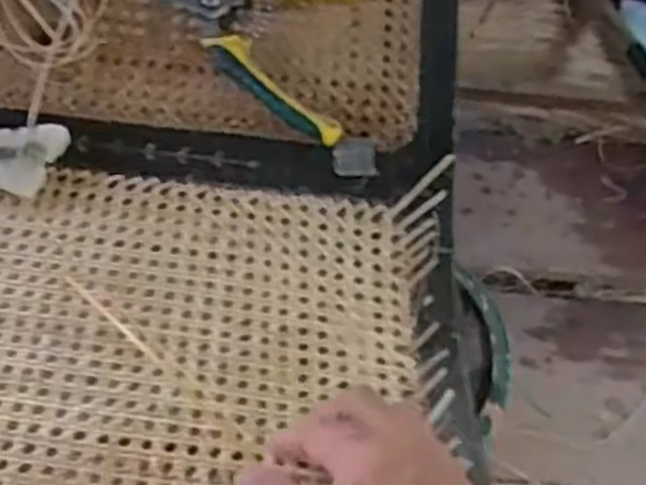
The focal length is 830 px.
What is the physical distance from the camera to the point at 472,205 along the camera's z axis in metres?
1.414

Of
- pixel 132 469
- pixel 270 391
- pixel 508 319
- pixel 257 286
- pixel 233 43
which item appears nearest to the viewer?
pixel 132 469

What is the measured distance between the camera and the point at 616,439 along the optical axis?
1332 mm

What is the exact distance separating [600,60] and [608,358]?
486mm

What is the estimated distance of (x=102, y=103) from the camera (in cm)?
59.7

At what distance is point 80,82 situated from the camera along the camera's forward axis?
597 mm

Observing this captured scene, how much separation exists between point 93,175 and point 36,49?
10.6 centimetres

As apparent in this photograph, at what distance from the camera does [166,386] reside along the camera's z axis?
0.483 m

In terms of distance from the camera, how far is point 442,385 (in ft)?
1.723

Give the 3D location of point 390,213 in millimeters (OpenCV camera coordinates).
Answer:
(47, -21, 608)

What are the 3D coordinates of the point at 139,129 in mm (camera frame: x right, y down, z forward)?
(-135, -83, 599)

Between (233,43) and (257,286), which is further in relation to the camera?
(233,43)

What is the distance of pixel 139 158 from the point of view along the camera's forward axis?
1.939ft

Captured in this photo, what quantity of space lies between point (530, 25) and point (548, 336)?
21.81 inches

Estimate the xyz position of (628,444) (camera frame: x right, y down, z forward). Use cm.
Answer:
(45.4, 30.4, 133.4)

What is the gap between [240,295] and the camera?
0.542 meters

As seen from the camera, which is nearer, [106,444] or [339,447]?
[339,447]

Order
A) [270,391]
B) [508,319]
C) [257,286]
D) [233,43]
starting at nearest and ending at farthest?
[270,391] < [257,286] < [233,43] < [508,319]

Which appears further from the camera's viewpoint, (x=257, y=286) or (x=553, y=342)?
(x=553, y=342)

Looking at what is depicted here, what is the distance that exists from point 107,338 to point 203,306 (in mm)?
66

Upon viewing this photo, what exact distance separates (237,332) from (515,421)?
887mm

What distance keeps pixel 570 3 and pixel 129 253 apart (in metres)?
1.181

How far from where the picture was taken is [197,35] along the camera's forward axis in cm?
61.7
